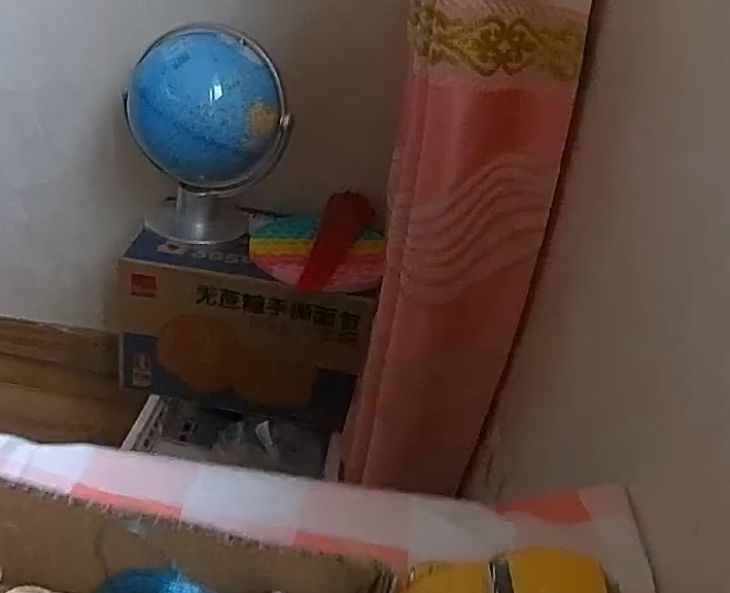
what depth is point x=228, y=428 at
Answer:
~1053 mm
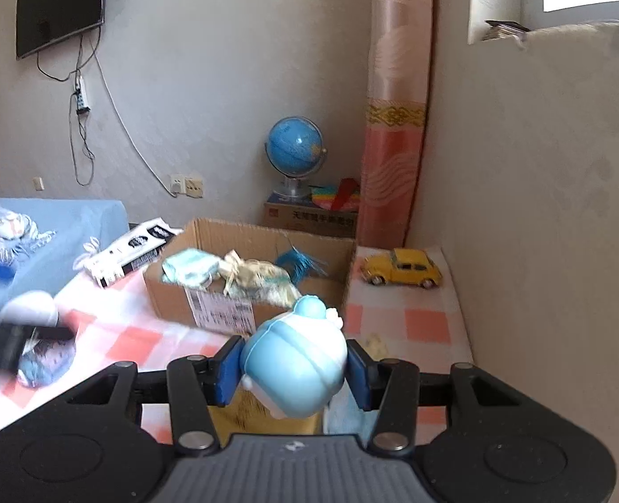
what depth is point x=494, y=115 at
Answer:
~351 mm
